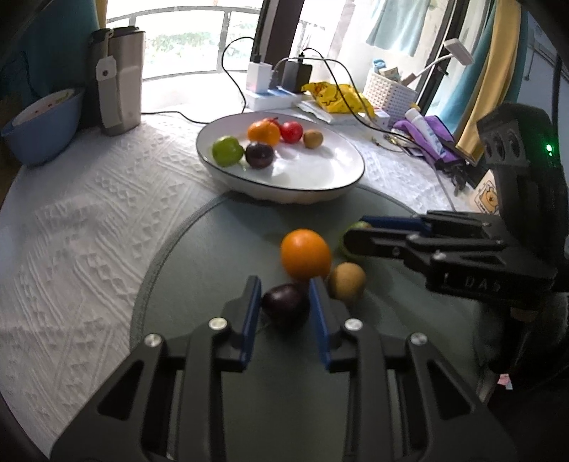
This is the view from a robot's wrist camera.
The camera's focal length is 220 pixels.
The distance from the camera to the green fruit @ (228, 151) is 0.188 metres.
The width of the dark purple plum @ (259, 154) is 0.028 metres.
Of the white basket @ (388, 95) and the white plate @ (303, 175), the one nearer the lens is the white plate.
In this image, the depth of the dark purple plum @ (259, 154) is roughly 0.193 metres.
